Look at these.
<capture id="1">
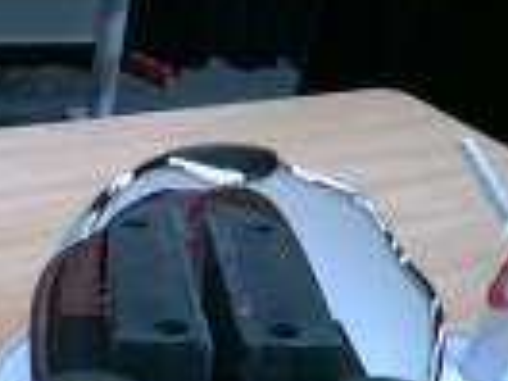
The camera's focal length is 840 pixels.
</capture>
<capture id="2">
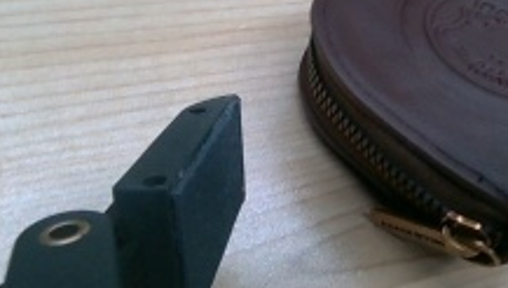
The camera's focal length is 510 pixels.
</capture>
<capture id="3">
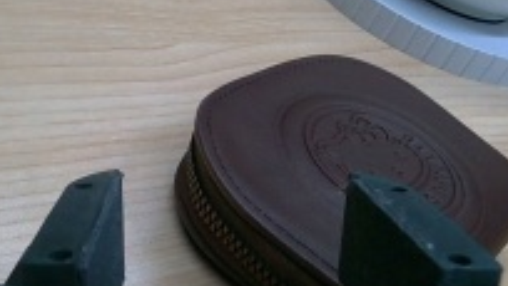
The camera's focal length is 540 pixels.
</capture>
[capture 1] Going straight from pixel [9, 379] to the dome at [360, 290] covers 13.7 cm.
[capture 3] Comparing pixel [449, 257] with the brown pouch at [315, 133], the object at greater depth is the brown pouch at [315, 133].
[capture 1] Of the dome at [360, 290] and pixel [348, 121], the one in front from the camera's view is the dome at [360, 290].
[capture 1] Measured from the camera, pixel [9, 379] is 31.3 cm away.
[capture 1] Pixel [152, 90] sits 241.6 cm from the camera.
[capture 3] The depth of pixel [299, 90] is 17.3 cm.
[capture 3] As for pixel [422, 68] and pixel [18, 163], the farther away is pixel [422, 68].
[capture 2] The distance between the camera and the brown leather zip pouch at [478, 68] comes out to 12.5 cm.
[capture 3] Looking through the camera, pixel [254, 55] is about 23.7 cm away.
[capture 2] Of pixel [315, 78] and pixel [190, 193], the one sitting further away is pixel [315, 78].
